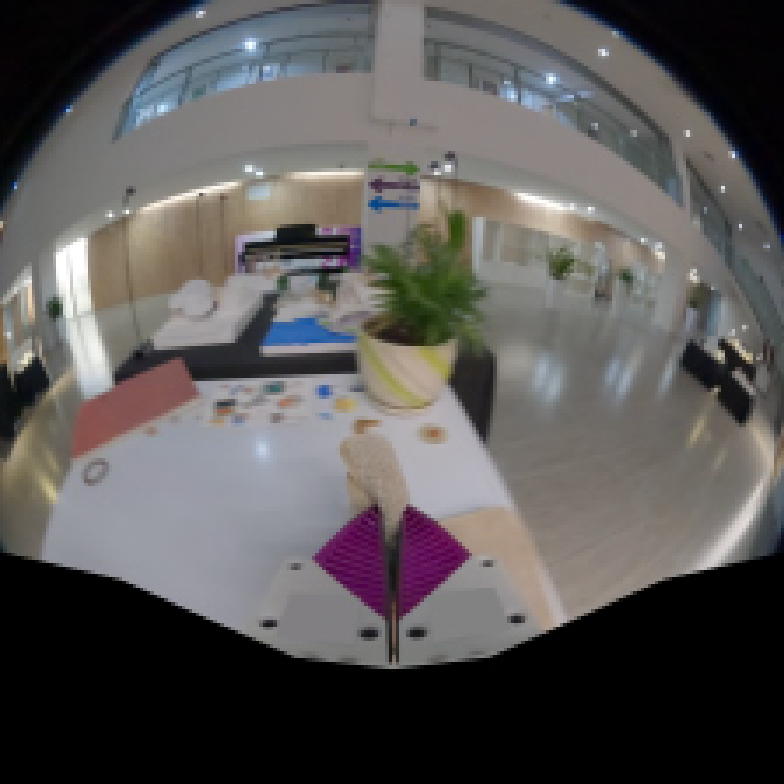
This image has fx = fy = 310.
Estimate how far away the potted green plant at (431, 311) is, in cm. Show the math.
Physical size: about 15.7 cm
Edges: (384, 308), (482, 315)
Size in pixels = sqrt((482 - 384)^2 + (315 - 308)^2) = 98 px
Distance from the camera = focal length * physical size / size in pixels = 310 * 15.7 / 98 = 49.7 cm
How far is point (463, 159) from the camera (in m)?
3.09
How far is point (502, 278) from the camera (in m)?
5.54
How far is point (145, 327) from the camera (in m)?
3.27
